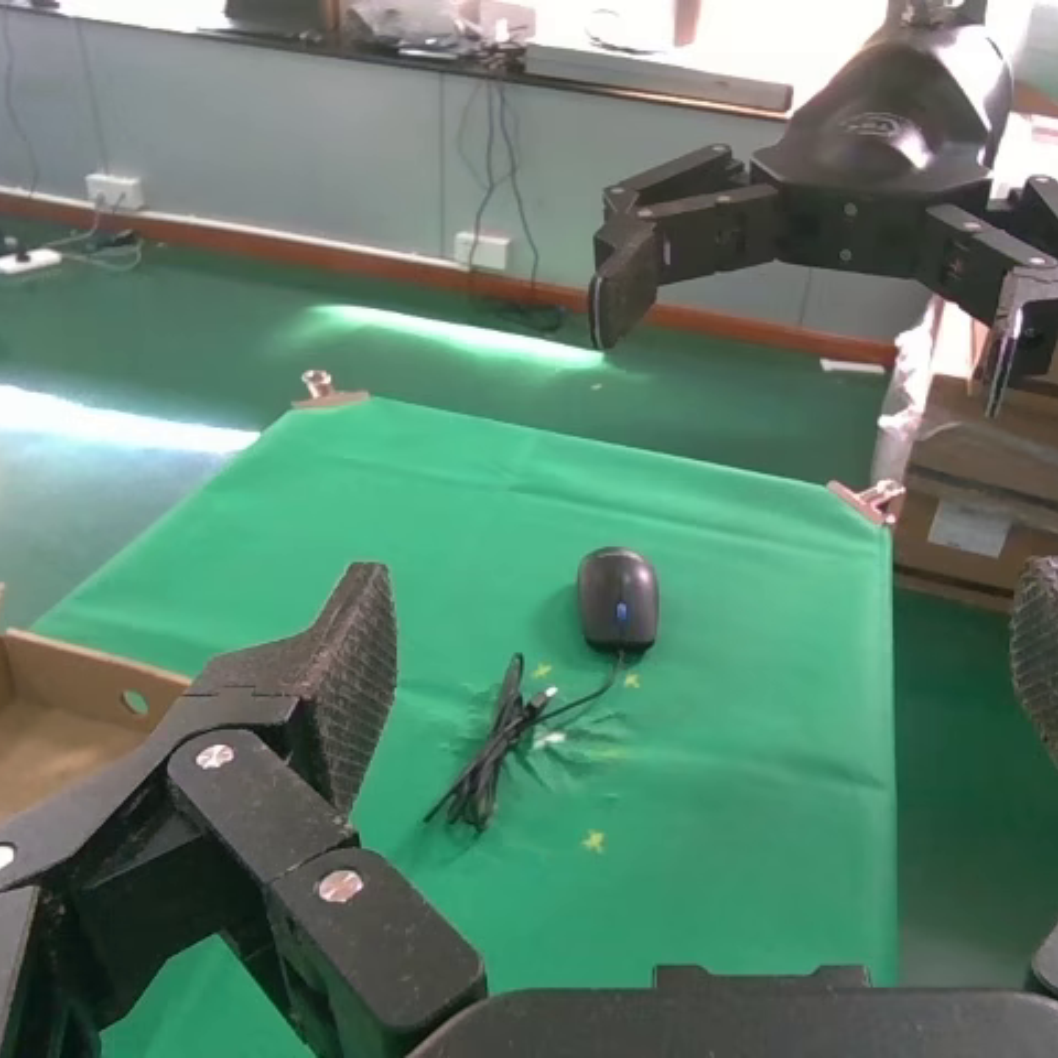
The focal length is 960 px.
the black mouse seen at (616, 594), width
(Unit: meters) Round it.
roughly 0.06 meters

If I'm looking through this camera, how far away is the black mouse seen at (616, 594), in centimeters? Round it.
roughly 69 centimeters

